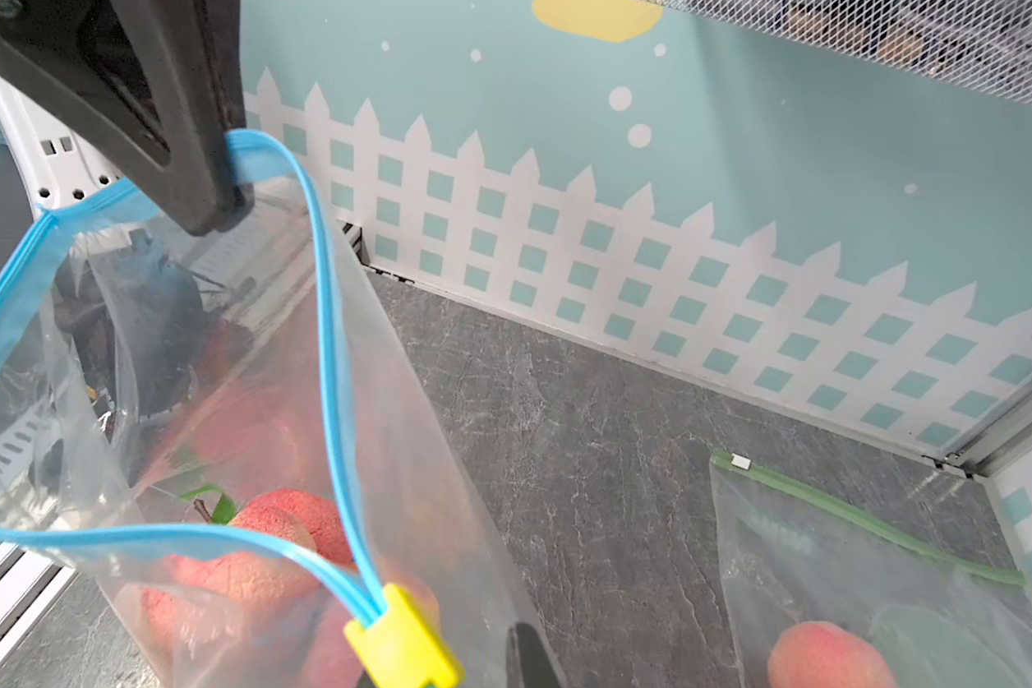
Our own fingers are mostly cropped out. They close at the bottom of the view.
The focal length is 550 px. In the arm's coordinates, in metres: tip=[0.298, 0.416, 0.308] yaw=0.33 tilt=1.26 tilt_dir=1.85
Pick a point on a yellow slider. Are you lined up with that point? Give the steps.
Yellow slider: pixel (403, 657)
Spot straight below the gripper: (457, 680)
Gap right in the image ≈ -0.011 m
Gap up in the image ≈ -0.005 m, ignoring height (the point only appears above the landing spot because of the viewpoint)
Image right, in the arm's axes = (cos(yaw), sin(yaw)) = (cos(0.33), sin(0.33)) = (0.946, 0.324)
Image up, in the arm's axes = (-sin(yaw), cos(yaw)) = (-0.324, 0.946)
Move = gap right · image right + gap up · image up = -0.011 · (0.946, 0.324) + (-0.005) · (-0.324, 0.946) = (-0.009, -0.008) m
Target = tip + move = (0.298, 0.416) + (-0.009, -0.008) = (0.289, 0.408) m
Length of the move = √((-0.009)² + (-0.008)²) = 0.012 m
Lined up (within 0.02 m)? 0.012 < 0.02, so yes
